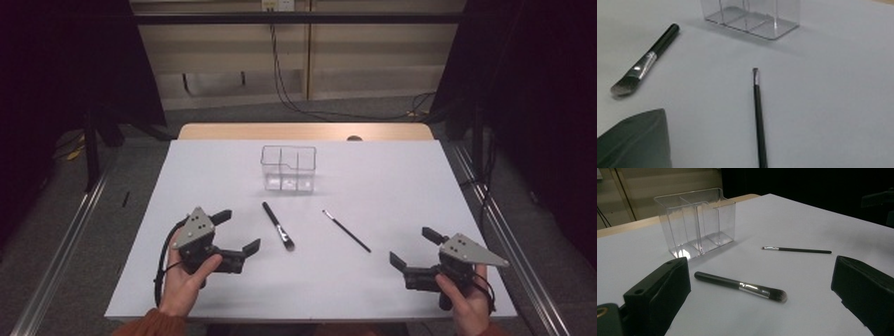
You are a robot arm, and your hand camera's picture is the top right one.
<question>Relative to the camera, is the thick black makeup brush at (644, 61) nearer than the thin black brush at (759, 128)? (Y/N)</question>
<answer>N.</answer>
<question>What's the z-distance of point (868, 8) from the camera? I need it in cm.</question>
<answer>40.9</answer>
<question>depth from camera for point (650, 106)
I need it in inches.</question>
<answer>11.0</answer>
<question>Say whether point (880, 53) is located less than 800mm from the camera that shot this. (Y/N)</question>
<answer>Y.</answer>
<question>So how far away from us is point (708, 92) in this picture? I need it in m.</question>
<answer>0.285</answer>
